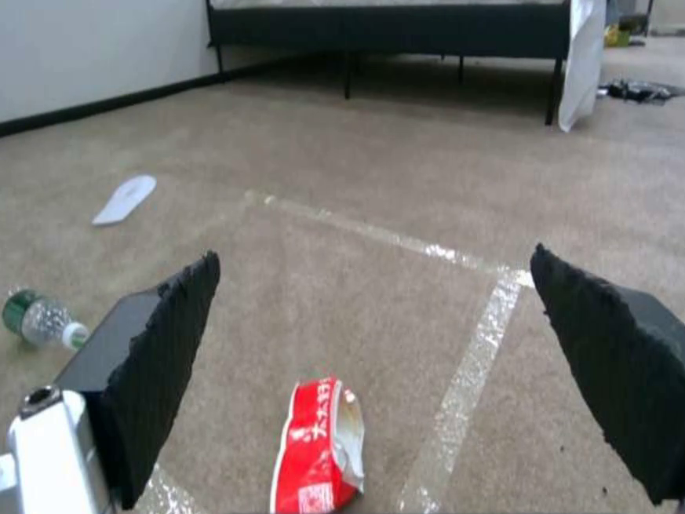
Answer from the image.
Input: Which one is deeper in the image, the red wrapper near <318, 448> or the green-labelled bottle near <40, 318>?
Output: green-labelled bottle
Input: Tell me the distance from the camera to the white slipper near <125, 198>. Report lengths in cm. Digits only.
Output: 111.3
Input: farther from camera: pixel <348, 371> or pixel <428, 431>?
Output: pixel <348, 371>
